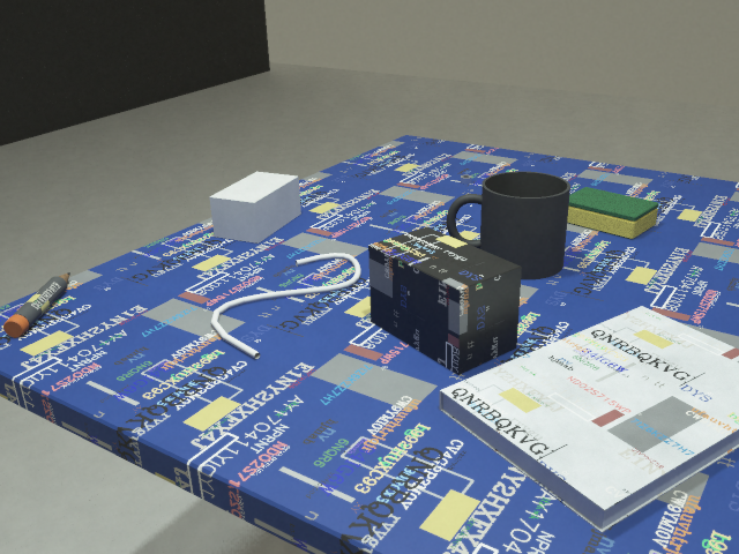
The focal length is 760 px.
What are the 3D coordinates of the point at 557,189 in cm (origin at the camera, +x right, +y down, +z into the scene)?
(20.2, -9.4, 80.9)

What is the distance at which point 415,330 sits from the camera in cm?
65.4

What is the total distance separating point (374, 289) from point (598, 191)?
0.40 m

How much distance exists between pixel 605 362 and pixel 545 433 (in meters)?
0.11

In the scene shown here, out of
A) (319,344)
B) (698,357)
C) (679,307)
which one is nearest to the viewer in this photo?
(698,357)

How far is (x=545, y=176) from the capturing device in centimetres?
81.6

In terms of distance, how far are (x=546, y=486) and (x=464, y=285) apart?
0.17 meters

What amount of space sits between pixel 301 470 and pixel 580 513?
0.609ft

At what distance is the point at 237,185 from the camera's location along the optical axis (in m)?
0.93

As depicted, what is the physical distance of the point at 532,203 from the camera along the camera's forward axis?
0.75 metres

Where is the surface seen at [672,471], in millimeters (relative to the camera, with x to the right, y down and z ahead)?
(196, 126, 485)

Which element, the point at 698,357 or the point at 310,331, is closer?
the point at 698,357

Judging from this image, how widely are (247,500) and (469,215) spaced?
551mm

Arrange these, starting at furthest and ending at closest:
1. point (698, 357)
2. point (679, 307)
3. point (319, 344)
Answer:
point (679, 307), point (319, 344), point (698, 357)

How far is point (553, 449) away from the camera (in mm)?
503

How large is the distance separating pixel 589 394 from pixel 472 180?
1.893ft

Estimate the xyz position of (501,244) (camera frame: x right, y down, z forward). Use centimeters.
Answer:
(13.6, -3.4, 77.7)

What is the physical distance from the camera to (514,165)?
115.2 centimetres

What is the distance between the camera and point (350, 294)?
30.08 inches

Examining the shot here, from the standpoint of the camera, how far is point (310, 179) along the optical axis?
111.5cm

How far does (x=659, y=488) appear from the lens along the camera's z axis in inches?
19.05
